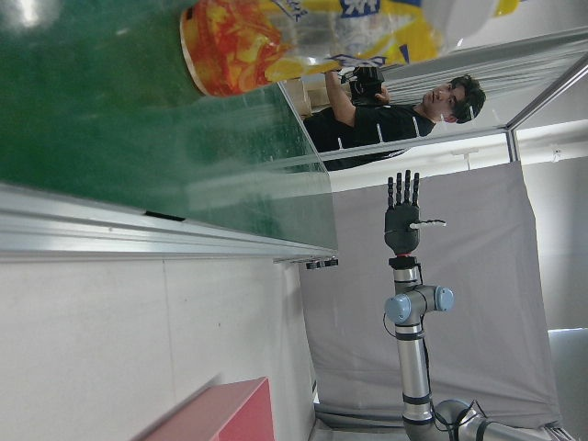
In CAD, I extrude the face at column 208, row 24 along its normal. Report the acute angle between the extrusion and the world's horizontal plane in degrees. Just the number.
2
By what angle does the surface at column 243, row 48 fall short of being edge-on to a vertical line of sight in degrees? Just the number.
13
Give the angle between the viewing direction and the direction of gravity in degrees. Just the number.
81
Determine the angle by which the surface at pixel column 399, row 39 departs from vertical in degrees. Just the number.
5
